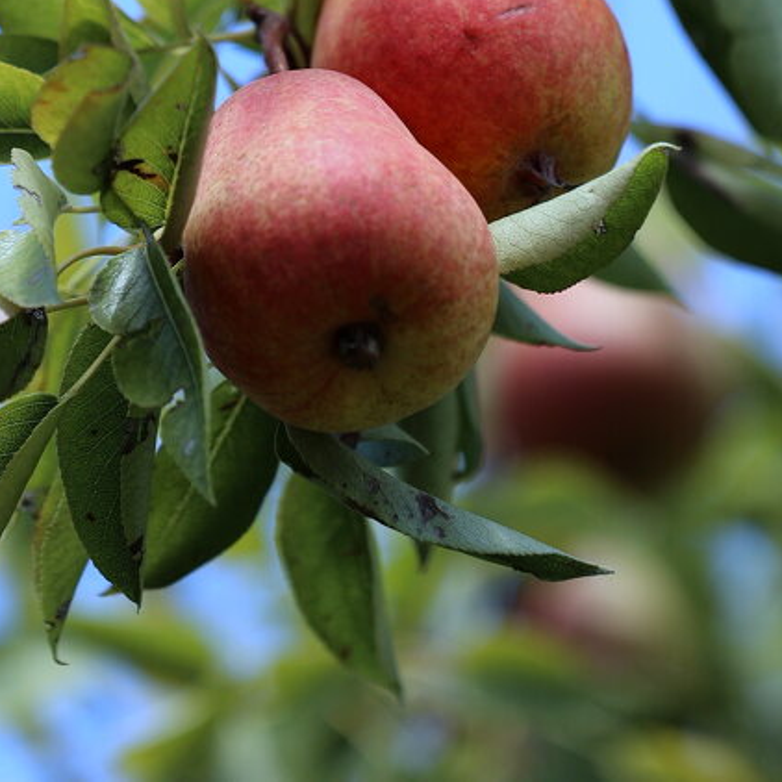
- The elongated leaf at (428, 512) — depth? (Unit: m)
- Looks like 0.585 meters.
- I'd like the distance from the camera to the sunlit leaf at (336, 579). (Unit: m)
- The camera is 0.697 meters from the sunlit leaf at (336, 579).
- I'd like the distance from the camera to the ripe pear at (332, 256). (Unit: m)
- Roughly 0.560 meters.
- For this image, determine the depth of the spot at pixel (95, 143). (Unit: m)
- 0.570 meters.
- Is the spot at pixel (151, 188) at less than 1 meter from the camera? Answer yes or no.
- yes
- So is the spot at pixel (536, 2) further from the camera than 0.4 meters, would you say? Answer yes or no.
- yes
- From where this photo was taken, how far away is the spot at pixel (464, 154)? (Unit: m)
- Somewhere near 0.626 meters.
